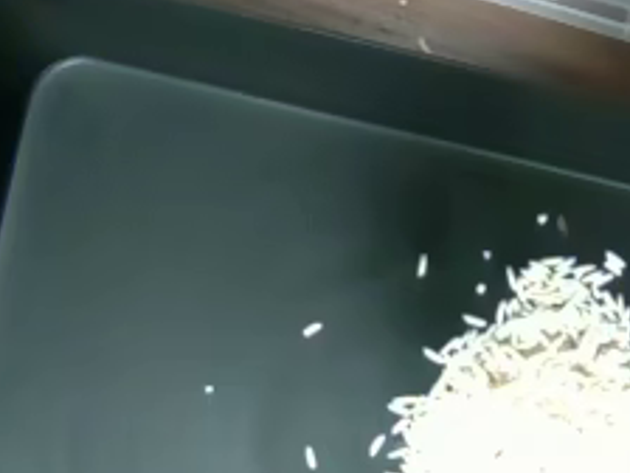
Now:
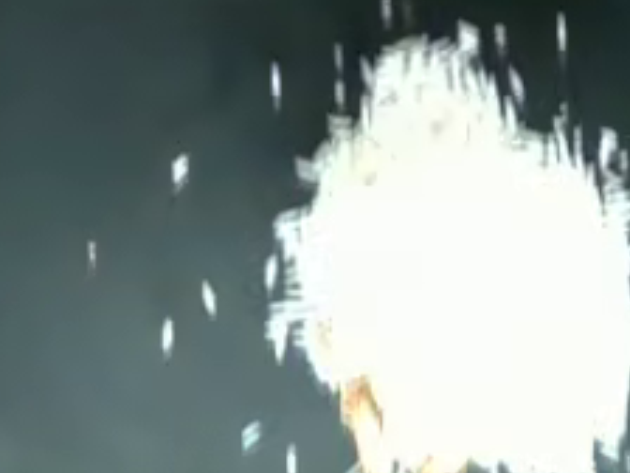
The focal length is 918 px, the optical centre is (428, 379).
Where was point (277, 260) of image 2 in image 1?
[384, 436]
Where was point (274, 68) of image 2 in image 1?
[422, 260]
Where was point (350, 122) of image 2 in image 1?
[484, 325]
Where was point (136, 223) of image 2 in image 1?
[258, 375]
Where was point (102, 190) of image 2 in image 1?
[234, 333]
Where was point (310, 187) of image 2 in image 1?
[433, 375]
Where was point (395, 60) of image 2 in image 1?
[539, 276]
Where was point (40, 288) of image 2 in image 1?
[152, 413]
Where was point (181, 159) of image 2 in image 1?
[315, 325]
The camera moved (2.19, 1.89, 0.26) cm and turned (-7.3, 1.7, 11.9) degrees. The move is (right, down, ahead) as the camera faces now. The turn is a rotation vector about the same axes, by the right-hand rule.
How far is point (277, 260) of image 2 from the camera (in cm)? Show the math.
Match in image 1: (384, 436)
Lens distortion: small
Corrected for the turn = (384, 436) rotated by (7.3, -1.7, -11.9) degrees = (357, 330)
Parallax in x = 357 − 277 = 80 px
Pixels from centre = 357 − 428 = -71 px
Depth = (focal length × move right − pixels from centre × move ahead) ÷ parallax = (918 × 2.19 − (-71) × 0.26) ÷ 80 = (2010.42 − (-18.46)) ÷ 80 = 2028.88 ÷ 80 = 25.4 cm
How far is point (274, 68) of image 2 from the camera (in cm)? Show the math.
Match in image 1: (422, 260)
Lens distortion: small
Corrected for the turn = (422, 260) rotated by (7.3, -1.7, -11.9) degrees = (357, 146)
Parallax in x = 357 − 274 = 83 px
Pixels from centre = 357 − 428 = -71 px
Depth = (focal length × move right − pixels from centre × move ahead) ÷ parallax = (918 × 2.19 − (-71) × 0.26) ÷ 83 = (2010.42 − (-18.46)) ÷ 83 = 2028.88 ÷ 83 = 24.4 cm
